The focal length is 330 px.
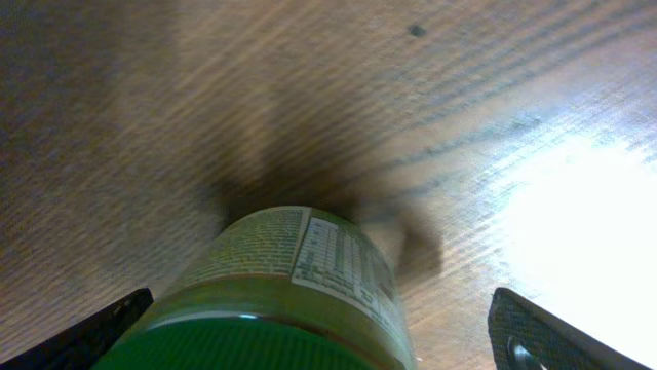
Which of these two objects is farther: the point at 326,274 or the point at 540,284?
the point at 540,284

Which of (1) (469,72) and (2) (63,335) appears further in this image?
(1) (469,72)

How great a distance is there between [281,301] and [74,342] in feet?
0.14

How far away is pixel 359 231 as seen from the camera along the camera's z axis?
111mm

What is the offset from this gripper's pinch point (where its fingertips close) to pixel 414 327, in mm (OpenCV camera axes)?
(32, 17, 25)

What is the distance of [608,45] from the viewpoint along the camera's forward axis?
9.4 centimetres

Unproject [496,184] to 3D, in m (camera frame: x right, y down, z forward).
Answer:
(0.054, 0.000, 0.105)

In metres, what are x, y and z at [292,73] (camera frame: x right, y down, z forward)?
(-0.010, -0.034, 0.102)

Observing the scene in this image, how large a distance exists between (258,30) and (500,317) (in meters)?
0.11

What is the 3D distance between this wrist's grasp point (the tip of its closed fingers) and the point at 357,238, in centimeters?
2.3

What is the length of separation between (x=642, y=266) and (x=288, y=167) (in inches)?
4.72

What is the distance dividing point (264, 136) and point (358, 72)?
3.5 cm

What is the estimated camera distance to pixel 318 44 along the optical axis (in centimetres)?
9.9

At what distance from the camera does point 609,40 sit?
94mm

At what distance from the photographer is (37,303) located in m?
0.13

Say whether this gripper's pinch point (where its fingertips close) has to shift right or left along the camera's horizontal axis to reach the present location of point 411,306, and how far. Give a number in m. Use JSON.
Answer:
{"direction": "right", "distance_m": 0.031}

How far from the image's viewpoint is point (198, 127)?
10.8 cm

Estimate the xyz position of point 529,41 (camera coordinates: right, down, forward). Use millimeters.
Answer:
(59, -41, 95)

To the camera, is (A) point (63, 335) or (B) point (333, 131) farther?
(B) point (333, 131)

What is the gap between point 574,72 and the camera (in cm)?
9.6

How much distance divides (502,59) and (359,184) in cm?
5.6

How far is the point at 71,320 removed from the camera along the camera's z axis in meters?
0.13

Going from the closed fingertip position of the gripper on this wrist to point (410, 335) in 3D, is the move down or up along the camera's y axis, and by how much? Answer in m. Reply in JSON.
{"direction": "down", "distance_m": 0.020}

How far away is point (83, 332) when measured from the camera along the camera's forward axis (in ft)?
0.23

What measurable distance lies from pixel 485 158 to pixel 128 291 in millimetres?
135
